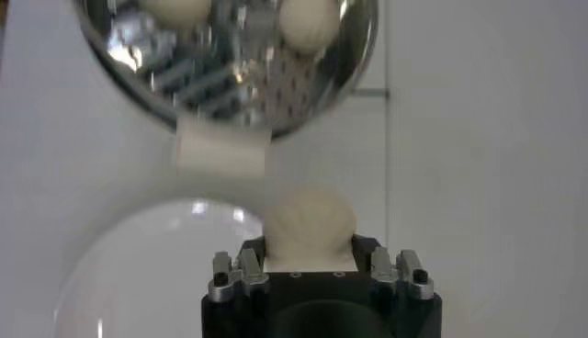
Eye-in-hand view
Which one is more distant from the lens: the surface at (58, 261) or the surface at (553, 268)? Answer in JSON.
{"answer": "surface at (553, 268)"}

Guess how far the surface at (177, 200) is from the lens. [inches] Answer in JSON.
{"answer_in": 17.1}

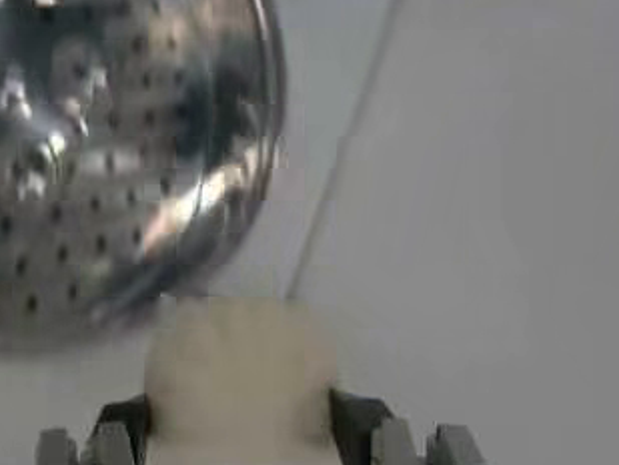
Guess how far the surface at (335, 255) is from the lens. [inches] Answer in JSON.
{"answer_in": 26.3}

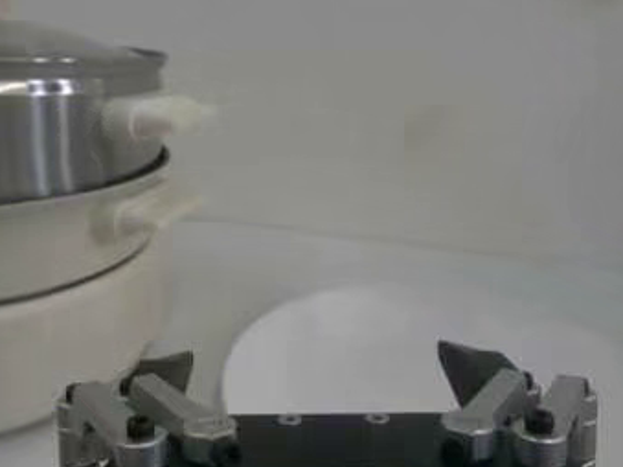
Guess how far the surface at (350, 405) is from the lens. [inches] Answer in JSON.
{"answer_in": 16.1}

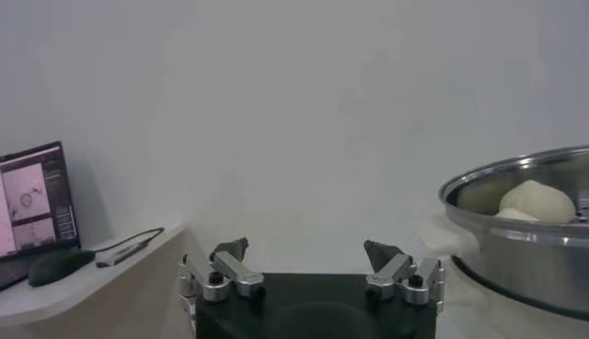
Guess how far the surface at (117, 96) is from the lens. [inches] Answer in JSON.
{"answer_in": 28.5}

